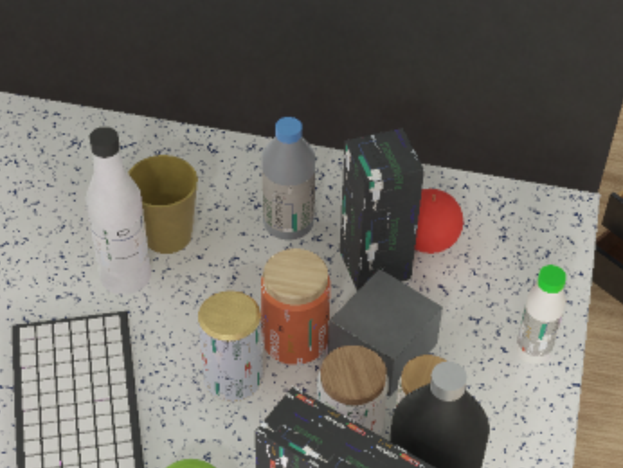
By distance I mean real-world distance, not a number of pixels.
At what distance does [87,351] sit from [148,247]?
176 mm

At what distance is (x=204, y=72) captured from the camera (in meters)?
1.79

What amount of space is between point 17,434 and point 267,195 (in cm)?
40.1

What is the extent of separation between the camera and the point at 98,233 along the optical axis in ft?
4.75

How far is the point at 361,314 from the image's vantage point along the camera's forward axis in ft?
4.65

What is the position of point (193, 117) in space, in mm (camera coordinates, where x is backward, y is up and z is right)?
(-1863, 166, -169)

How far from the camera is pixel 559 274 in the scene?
137.5cm

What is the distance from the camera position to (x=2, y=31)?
5.963 feet

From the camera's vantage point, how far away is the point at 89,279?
1.54 m

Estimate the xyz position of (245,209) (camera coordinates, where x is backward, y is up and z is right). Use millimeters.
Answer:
(-1613, 30, -82)

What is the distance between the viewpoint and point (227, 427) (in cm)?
140.4

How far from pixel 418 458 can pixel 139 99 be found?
94.7cm

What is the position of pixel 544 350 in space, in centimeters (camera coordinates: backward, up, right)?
(-144.4, -13.2, 26.5)

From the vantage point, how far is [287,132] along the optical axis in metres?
1.47

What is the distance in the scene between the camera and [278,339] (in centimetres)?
142.3
